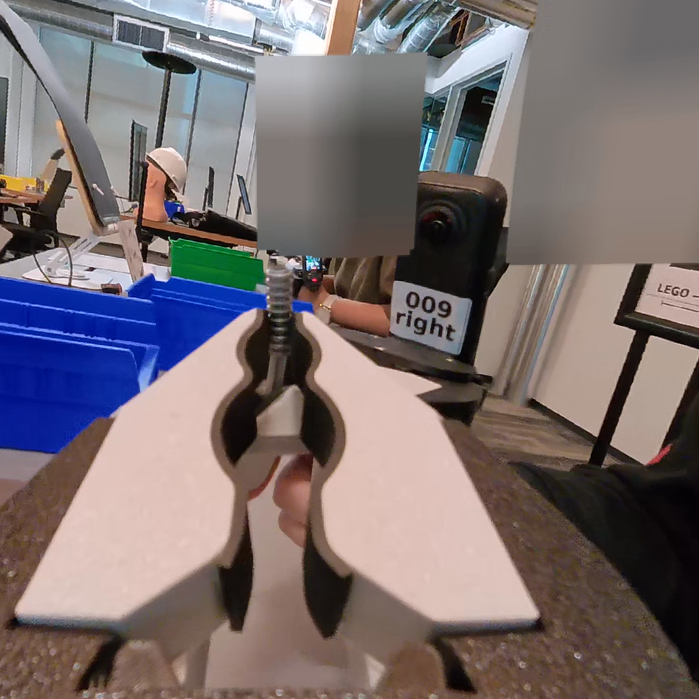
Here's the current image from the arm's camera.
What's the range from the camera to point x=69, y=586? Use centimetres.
Around 6.2 centimetres

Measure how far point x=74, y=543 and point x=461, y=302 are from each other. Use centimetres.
Around 21.7 centimetres

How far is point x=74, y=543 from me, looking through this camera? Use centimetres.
Around 6.7 centimetres

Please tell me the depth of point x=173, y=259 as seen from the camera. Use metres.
Around 1.532 metres

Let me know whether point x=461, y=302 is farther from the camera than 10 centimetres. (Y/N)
Y

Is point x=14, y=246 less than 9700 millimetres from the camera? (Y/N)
Y

